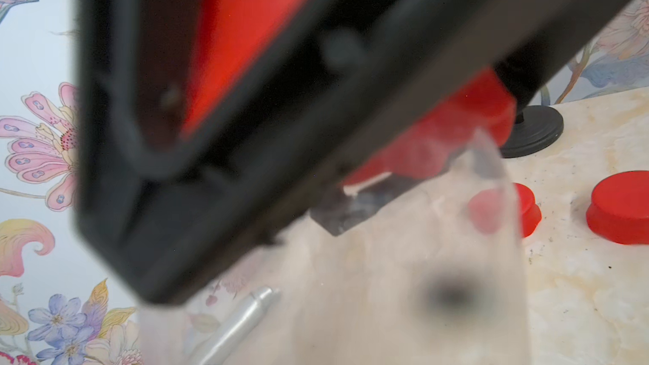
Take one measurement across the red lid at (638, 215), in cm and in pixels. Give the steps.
Physical size ≈ 6.9 cm
Edge pixels: (638, 171), (638, 243)
Size in the image = 243 - 171 = 72 px
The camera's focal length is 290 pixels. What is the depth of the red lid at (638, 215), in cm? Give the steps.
Depth = focal length * physical size / size in the image = 290 * 6.9 / 72 = 27.8 cm
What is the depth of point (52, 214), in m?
0.320
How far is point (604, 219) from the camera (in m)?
0.276
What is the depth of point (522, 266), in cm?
29.7
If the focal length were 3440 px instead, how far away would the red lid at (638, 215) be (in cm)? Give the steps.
Depth = focal length * physical size / size in the image = 3440 * 6.9 / 72 = 329.7 cm
